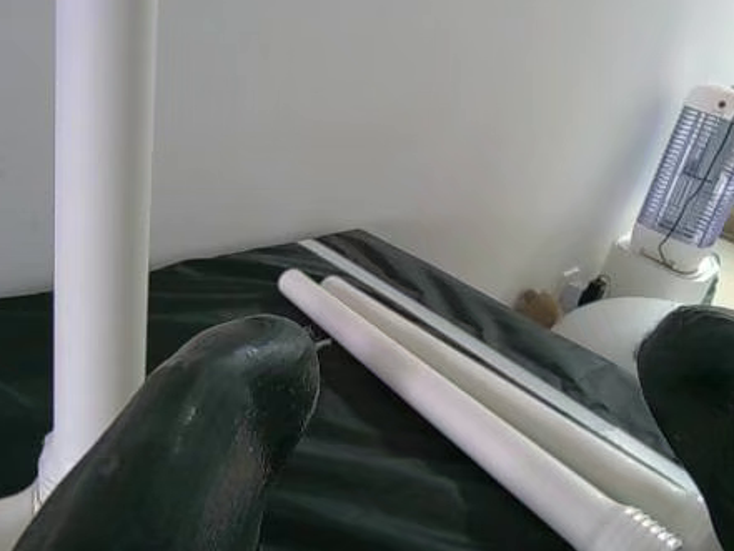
What's the camera's distance to the spot at (x=701, y=480) (metres)? Approximately 0.079 m.
Judging from the image, how far is the spot at (x=362, y=530) from the upright leg at (x=104, y=162) (metres)? 0.228 m
Can you tell how far the upright leg at (x=104, y=162) is from the camera (metres)? 0.271 m from the camera.
Given the spot at (x=362, y=530) and the spot at (x=388, y=263), return the one closer to the camera. The spot at (x=362, y=530) sits closer.
